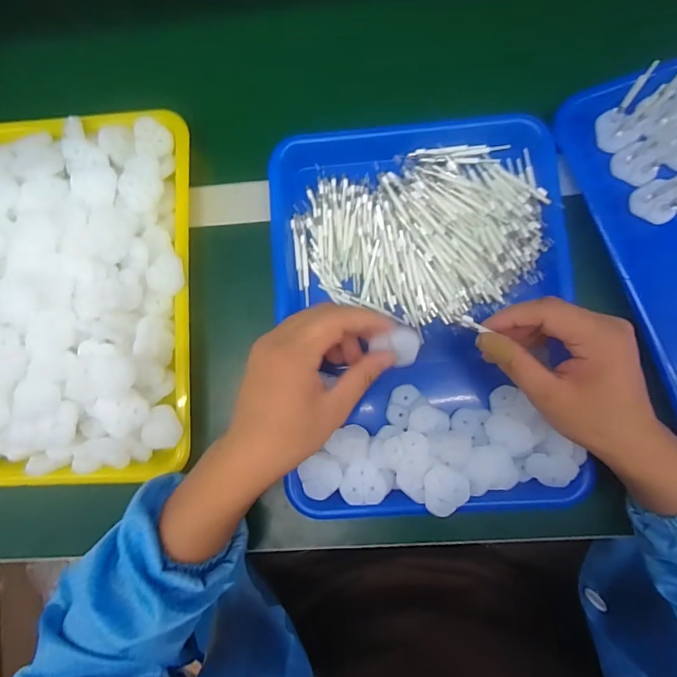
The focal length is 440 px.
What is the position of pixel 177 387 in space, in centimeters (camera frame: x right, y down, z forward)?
(-13.9, 4.2, 38.1)

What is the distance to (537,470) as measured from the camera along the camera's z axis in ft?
1.178

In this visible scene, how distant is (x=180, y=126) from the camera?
16.01 inches

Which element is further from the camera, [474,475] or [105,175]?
[105,175]

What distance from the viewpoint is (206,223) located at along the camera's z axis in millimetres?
414

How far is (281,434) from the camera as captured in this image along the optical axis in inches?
11.47

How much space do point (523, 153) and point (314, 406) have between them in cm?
29.8

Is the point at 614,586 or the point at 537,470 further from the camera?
the point at 614,586

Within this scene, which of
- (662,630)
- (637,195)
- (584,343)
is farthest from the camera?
(637,195)

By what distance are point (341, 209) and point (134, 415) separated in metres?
0.249

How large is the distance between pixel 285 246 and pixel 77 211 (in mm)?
178

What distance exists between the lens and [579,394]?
0.964 feet

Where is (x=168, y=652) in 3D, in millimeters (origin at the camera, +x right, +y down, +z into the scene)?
(-121, 224, 314)

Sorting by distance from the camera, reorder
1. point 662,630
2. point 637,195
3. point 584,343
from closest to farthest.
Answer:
point 584,343, point 662,630, point 637,195

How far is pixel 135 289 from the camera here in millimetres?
373

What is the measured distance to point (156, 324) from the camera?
39.2cm

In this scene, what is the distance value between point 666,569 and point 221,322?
413mm

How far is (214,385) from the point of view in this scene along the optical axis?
0.414 m

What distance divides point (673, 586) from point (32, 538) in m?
0.569

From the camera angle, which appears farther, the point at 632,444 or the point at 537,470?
the point at 537,470

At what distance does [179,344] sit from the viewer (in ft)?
1.257

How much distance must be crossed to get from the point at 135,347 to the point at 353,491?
0.218 meters

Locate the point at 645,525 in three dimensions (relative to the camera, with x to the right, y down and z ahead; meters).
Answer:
(0.230, 0.140, 0.330)
